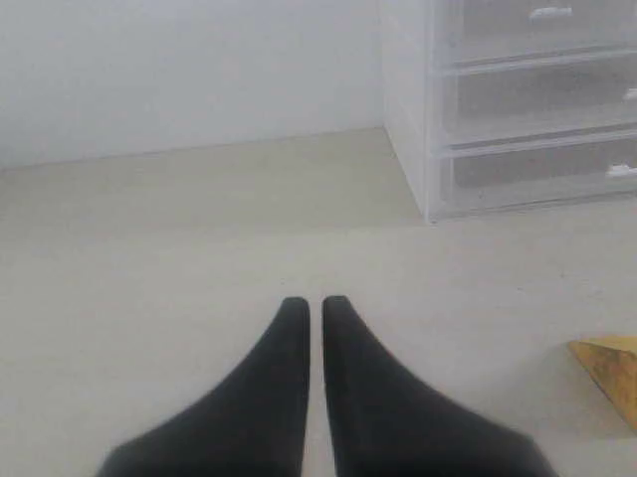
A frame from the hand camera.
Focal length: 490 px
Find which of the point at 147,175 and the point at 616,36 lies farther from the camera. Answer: the point at 147,175
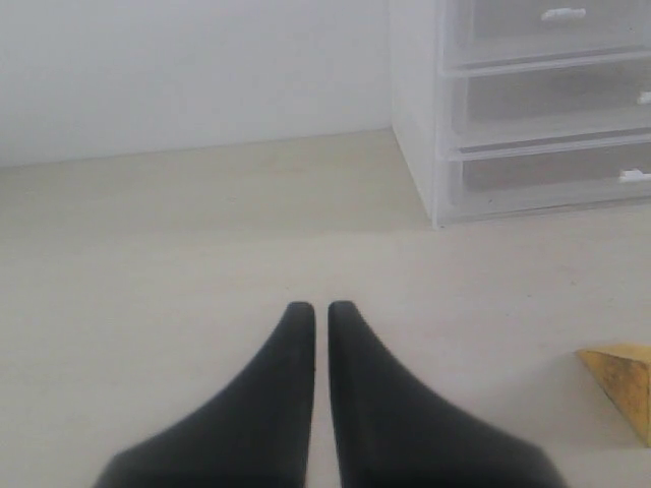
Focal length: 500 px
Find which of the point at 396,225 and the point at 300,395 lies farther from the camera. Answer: the point at 396,225
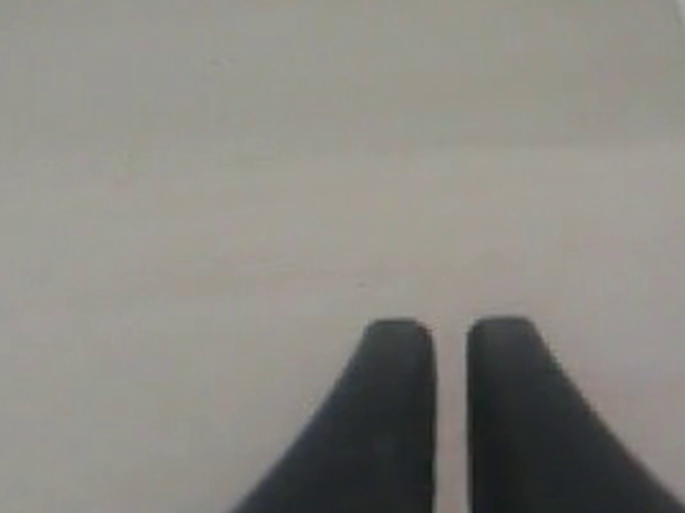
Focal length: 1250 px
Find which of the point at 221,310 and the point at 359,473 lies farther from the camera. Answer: the point at 221,310
